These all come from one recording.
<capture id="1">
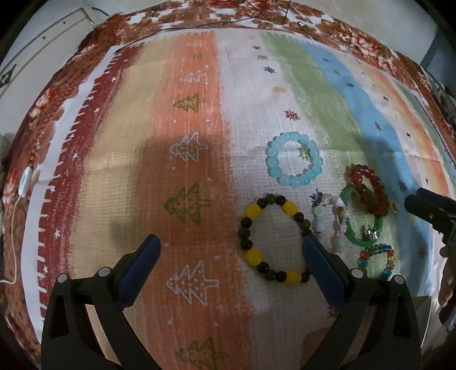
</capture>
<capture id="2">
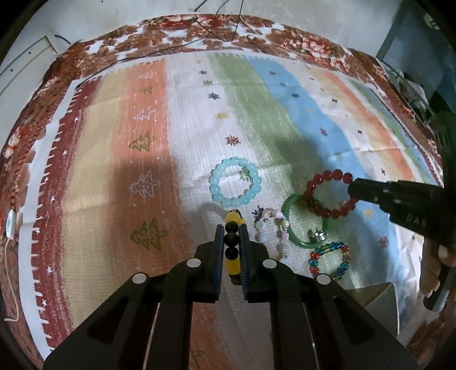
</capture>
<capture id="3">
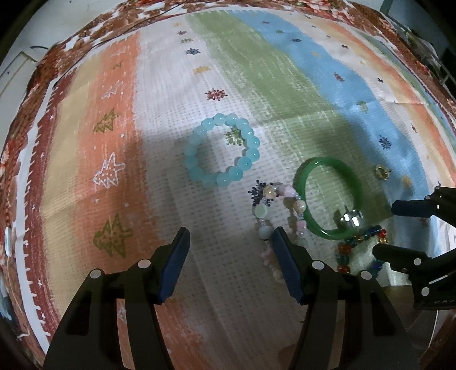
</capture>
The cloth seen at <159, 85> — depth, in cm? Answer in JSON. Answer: {"answer_cm": 17.7}
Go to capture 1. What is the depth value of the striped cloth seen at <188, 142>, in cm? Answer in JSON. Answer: {"answer_cm": 18.3}
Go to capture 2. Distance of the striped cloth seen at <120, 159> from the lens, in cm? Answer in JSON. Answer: {"answer_cm": 21.2}
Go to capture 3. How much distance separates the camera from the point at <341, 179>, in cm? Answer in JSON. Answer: {"answer_cm": 14.2}
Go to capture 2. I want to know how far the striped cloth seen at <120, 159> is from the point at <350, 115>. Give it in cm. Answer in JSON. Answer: {"answer_cm": 53.7}
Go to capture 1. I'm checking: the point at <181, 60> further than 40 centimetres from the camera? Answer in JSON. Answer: {"answer": false}
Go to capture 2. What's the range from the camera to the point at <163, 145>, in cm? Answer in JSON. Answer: {"answer_cm": 23.2}
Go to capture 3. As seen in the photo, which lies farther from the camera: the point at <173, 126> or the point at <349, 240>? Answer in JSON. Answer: {"answer": "point at <173, 126>"}
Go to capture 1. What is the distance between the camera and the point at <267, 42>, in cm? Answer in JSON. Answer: {"answer_cm": 30.8}
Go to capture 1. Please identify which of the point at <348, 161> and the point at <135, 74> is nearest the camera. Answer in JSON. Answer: {"answer": "point at <348, 161>"}
